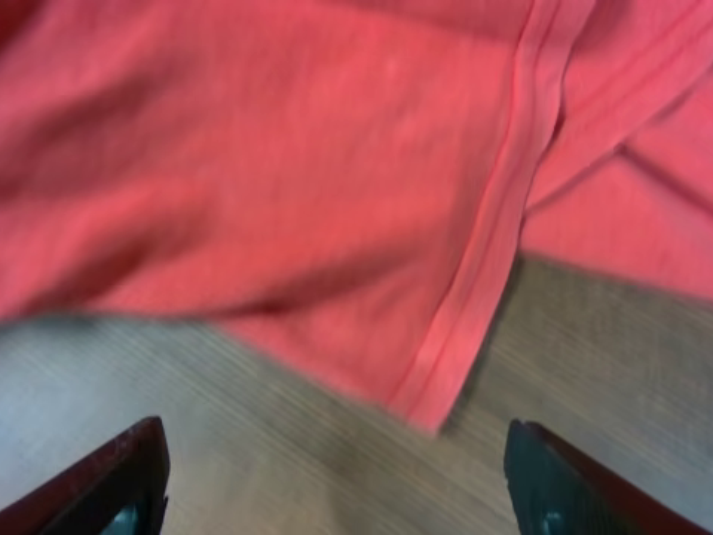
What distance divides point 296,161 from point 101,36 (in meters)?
0.086

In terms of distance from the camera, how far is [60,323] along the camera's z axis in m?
0.160

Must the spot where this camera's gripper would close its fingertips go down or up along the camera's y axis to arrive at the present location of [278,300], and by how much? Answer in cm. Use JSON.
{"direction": "up", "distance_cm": 2.4}

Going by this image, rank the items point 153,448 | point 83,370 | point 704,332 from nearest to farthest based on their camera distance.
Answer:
point 153,448
point 704,332
point 83,370

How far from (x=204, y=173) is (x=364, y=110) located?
56 mm

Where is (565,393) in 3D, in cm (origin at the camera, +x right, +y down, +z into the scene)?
(5.9, 3.6, 13.7)

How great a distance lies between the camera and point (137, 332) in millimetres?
156

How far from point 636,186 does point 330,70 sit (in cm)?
9.9

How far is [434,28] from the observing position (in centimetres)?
15.1

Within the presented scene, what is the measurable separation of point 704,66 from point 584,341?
0.087 meters

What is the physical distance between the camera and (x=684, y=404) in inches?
5.24

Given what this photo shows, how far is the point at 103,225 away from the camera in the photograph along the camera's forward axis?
161 mm

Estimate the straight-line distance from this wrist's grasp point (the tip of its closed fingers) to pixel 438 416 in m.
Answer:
0.054

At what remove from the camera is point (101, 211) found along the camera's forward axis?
161mm

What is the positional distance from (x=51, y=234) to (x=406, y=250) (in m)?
0.121

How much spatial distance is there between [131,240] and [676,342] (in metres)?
0.169

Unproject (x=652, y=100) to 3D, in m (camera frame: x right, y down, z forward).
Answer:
(0.087, -0.049, 0.141)

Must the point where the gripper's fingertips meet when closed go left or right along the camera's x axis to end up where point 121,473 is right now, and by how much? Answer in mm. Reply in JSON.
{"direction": "left", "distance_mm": 34}

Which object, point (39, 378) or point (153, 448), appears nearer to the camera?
point (153, 448)

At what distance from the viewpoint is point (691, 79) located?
14.0 cm

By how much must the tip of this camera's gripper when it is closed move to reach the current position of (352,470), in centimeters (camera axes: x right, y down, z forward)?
(0.1, 2.6, 4.9)

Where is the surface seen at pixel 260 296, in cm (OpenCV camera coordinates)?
(-3.0, 0.9, 15.1)

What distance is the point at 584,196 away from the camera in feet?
0.464

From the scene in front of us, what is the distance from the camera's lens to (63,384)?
0.158 meters

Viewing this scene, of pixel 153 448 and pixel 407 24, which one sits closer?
pixel 153 448

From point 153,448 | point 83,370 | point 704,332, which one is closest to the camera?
point 153,448

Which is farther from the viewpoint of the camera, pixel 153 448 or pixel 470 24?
pixel 470 24
